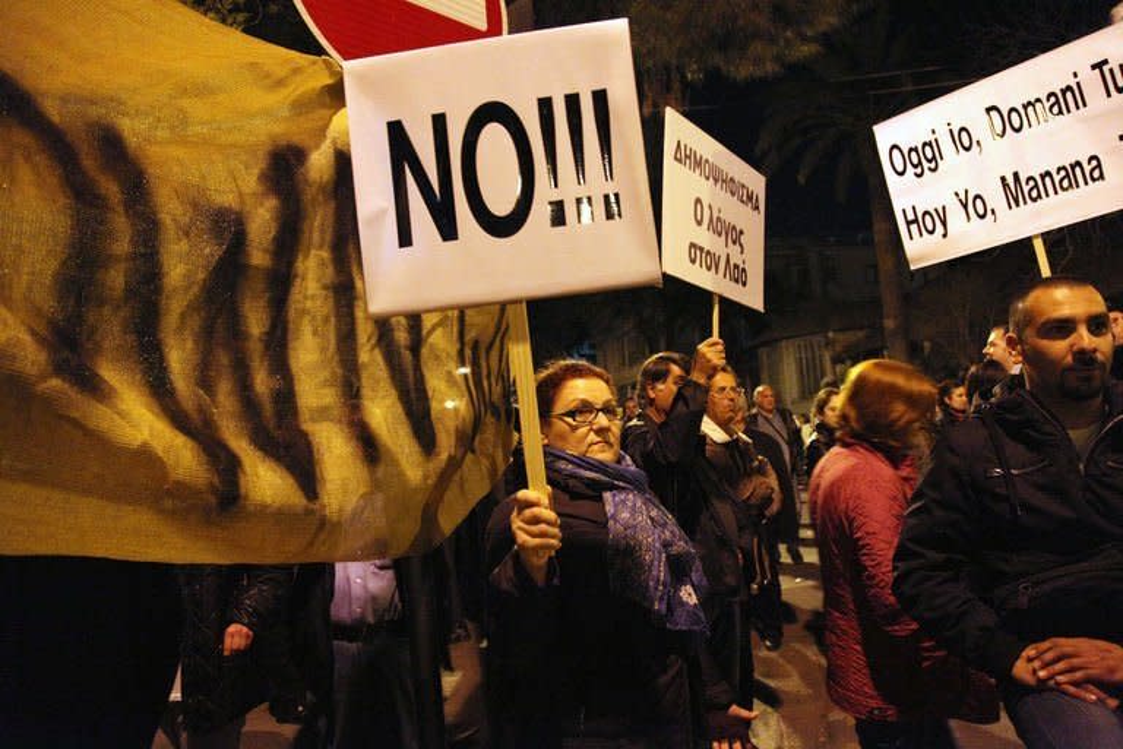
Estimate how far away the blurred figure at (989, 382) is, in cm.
567.2
